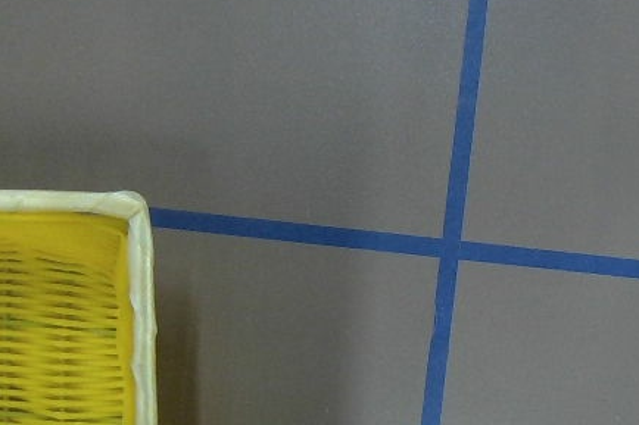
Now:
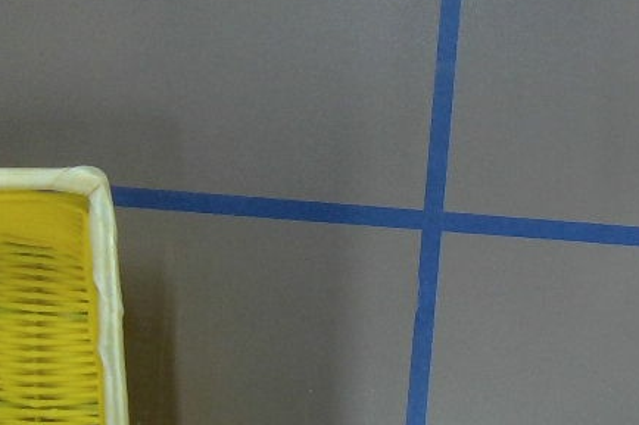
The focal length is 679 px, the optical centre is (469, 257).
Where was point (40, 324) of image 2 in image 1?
[69, 338]
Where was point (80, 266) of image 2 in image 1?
[111, 285]
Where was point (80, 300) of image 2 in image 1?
[108, 317]
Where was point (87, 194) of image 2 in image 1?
[127, 218]
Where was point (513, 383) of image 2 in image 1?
[522, 408]
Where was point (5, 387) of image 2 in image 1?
[31, 399]
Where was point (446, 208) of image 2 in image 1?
[464, 237]
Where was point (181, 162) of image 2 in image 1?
[210, 185]
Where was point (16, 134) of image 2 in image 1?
[51, 153]
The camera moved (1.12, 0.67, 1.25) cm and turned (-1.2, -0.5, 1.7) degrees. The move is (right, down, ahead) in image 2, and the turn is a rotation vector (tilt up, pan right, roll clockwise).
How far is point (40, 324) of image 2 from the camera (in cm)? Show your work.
In image 1: (69, 338)
Lens distortion: small
Corrected for the turn = (69, 338) rotated by (1.2, 0.5, -1.7) degrees = (80, 335)
Parallax in x = 80 - 40 = 40 px
Pixels from centre = 80 - 469 = -389 px
Depth = (focal length * move right - pixels from centre * move ahead) / parallax = (679 * 1.12 - (-389) * 1.25) / 40 = (760.48 - (-486.25)) / 40 = 1246.73 / 40 = 31.2 cm
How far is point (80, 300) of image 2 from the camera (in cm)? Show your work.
In image 1: (108, 317)
Lens distortion: small
Corrected for the turn = (108, 317) rotated by (1.2, 0.5, -1.7) degrees = (118, 313)
Parallax in x = 118 - 80 = 38 px
Pixels from centre = 118 - 469 = -351 px
Depth = (focal length * move right - pixels from centre * move ahead) / parallax = (679 * 1.12 - (-351) * 1.25) / 38 = (760.48 - (-438.75)) / 38 = 1199.23 / 38 = 31.6 cm
